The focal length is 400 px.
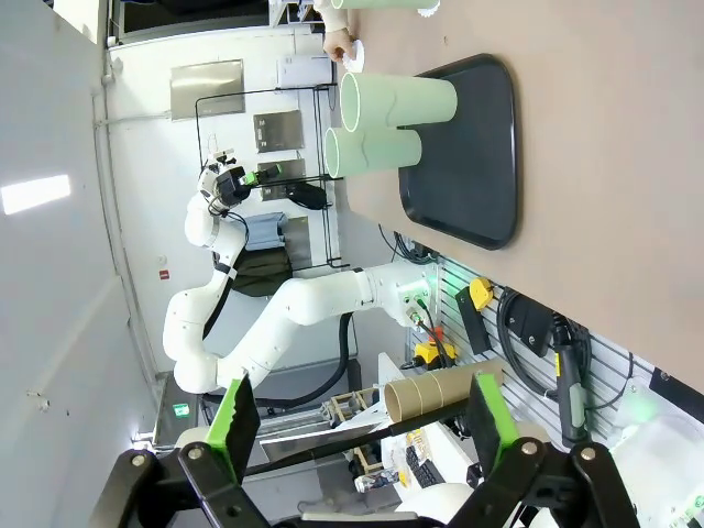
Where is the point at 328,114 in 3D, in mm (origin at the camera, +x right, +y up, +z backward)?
(-287, 1800, -4201)

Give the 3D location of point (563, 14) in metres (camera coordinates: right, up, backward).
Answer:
(0.218, 0.272, -0.310)

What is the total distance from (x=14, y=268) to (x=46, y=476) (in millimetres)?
1294

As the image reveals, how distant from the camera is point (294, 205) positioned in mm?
4423

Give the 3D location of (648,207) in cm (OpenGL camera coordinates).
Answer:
(26.3, 6.2, -28.5)

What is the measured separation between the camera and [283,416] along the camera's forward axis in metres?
4.993

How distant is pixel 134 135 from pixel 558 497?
4679mm

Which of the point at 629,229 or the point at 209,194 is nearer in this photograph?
the point at 629,229

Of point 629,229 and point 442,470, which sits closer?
point 629,229

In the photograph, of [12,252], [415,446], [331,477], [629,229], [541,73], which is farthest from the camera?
[331,477]

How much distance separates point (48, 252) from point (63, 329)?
0.594 meters

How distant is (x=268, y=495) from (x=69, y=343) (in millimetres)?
2373

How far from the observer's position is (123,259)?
3944 mm

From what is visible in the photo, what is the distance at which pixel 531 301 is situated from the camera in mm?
657

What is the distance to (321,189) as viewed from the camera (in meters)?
4.260

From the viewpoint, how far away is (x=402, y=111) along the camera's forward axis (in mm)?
518

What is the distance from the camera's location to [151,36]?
354.0cm

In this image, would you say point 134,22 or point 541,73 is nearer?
point 541,73

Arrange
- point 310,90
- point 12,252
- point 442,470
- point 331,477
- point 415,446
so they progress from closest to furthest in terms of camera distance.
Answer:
point 442,470 < point 415,446 < point 12,252 < point 331,477 < point 310,90

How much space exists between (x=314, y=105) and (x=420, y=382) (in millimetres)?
4035

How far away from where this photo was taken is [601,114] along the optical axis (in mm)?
312

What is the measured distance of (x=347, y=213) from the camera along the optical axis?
4.278m

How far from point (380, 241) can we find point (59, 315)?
2727mm
